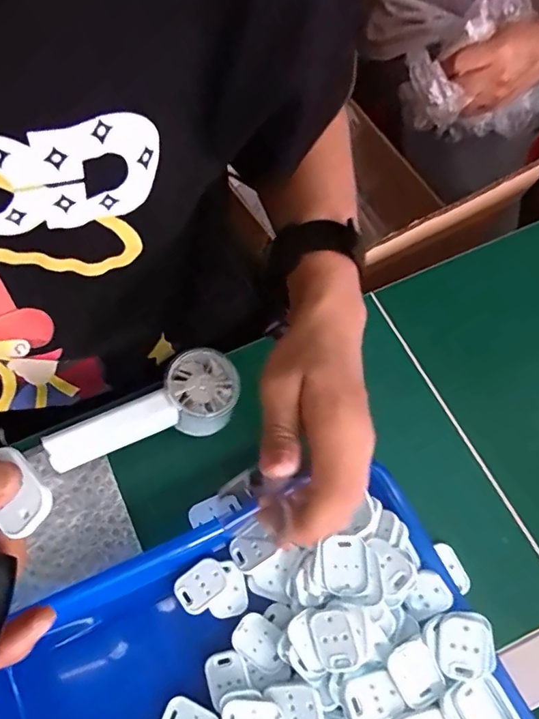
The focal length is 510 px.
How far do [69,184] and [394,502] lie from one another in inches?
11.69

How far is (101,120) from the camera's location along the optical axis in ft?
0.806

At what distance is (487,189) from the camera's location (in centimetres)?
55.2

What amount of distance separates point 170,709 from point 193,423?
0.668 feet

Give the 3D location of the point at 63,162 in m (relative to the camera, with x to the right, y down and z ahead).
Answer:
(-0.100, -0.094, 0.249)

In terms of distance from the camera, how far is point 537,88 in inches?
28.92

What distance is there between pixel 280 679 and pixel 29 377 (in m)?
0.304

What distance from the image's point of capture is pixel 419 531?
370 mm

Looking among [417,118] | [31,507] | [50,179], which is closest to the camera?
[31,507]

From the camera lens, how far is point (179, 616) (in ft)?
1.170

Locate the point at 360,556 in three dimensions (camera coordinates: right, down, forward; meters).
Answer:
(0.062, 0.138, 0.348)

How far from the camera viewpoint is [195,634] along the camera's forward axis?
35.0 centimetres

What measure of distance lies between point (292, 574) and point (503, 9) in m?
0.690

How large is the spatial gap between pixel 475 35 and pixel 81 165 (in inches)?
23.56

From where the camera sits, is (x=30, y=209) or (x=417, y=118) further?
(x=417, y=118)

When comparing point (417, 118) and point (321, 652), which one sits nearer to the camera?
point (321, 652)

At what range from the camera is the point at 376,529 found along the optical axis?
1.203 feet

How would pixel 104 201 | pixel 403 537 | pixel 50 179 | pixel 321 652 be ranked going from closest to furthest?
1. pixel 50 179
2. pixel 104 201
3. pixel 321 652
4. pixel 403 537

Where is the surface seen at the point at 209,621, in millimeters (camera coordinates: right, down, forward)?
(-45, 196, 354)

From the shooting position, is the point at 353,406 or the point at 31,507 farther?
the point at 353,406

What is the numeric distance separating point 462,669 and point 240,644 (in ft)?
0.484

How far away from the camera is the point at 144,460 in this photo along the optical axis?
0.457 meters

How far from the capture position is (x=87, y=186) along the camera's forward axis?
0.883ft
